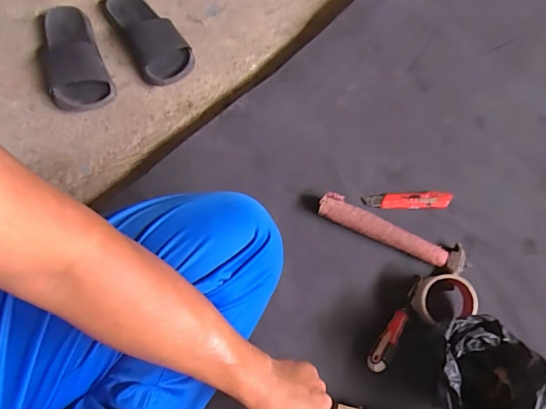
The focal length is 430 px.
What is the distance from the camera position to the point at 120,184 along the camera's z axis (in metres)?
0.772

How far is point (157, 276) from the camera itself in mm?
402

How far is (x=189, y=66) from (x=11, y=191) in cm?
63.0

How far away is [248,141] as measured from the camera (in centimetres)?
79.7

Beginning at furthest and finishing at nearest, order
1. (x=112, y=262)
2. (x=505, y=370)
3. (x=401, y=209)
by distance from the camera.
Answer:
1. (x=401, y=209)
2. (x=505, y=370)
3. (x=112, y=262)

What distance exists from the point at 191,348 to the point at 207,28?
0.771 m

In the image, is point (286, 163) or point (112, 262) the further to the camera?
point (286, 163)

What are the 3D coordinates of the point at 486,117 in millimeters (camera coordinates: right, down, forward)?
(426, -173, 840)

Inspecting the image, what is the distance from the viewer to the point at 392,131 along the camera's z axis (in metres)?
0.818

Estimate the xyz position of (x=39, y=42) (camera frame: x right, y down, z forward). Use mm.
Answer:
(-456, -316, 880)

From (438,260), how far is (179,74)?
597mm

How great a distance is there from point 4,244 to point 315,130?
596mm

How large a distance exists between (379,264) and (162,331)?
1.382ft

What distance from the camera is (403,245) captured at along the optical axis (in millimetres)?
707

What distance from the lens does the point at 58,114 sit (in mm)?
832

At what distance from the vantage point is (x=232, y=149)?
2.591ft

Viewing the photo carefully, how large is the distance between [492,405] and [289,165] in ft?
1.634

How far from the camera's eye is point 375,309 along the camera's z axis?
67.1cm

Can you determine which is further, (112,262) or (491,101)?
(491,101)

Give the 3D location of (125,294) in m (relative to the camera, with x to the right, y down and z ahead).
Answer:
(-0.127, 0.079, 0.373)

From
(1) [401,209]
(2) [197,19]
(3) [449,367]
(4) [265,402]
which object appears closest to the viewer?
(4) [265,402]

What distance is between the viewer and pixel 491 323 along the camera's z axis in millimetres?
570

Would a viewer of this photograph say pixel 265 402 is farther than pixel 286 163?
No
